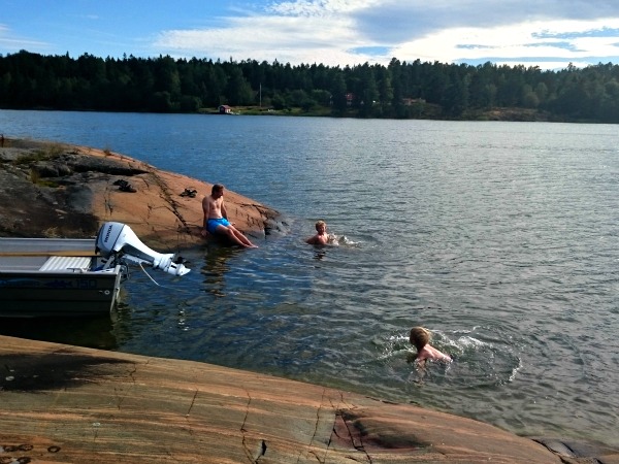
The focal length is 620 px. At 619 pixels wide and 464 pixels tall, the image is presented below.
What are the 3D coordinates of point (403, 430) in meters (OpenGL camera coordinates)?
(1.02, -2.14, -6.69)

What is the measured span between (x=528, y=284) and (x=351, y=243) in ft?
19.2

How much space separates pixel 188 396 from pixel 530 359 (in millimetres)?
6446

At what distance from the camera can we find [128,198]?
18.1 metres

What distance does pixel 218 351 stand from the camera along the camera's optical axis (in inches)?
418

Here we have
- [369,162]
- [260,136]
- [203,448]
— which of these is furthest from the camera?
[260,136]

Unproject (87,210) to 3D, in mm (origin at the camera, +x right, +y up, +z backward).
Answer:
(-6035, 574, -16859)

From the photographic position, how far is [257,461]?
5.73 metres

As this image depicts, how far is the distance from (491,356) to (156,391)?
6.23 meters

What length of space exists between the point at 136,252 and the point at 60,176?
7.78m

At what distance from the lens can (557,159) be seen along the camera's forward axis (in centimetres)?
5647

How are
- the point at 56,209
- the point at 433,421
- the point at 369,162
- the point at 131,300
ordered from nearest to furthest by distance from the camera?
1. the point at 433,421
2. the point at 131,300
3. the point at 56,209
4. the point at 369,162

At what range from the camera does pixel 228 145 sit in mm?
60906

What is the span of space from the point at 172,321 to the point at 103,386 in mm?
4943

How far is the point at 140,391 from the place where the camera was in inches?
274

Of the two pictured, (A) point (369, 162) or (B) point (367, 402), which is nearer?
(B) point (367, 402)

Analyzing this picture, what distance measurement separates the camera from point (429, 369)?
33.1 ft

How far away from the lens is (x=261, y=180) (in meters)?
35.0

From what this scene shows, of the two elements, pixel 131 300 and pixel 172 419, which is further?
pixel 131 300

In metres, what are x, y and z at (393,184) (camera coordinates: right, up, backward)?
(4.87, 2.78, -36.00)

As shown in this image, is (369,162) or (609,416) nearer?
(609,416)

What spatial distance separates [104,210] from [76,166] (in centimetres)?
334

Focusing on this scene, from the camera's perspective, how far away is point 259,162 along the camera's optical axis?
45.5 meters
